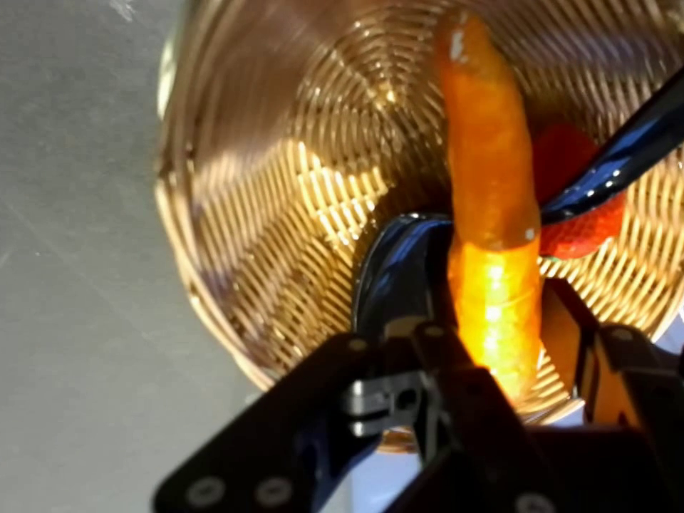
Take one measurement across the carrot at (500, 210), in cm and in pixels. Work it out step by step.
Actual span ≈ 2.5 cm
Endpoints: (453, 213), (538, 208)
Span in pixels = √((538 − 453)² + (213 − 208)²) = 85 px
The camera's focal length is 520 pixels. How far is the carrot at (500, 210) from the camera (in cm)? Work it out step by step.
Depth = focal length × actual span ÷ span in pixels = 520 × 2.5 ÷ 85 = 15.3 cm
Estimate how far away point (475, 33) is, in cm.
14.7
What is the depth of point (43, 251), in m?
0.302
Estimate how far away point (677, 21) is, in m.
0.128
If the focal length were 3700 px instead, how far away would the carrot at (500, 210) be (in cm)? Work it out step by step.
Depth = focal length × actual span ÷ span in pixels = 3700 × 2.5 ÷ 85 = 108.8 cm
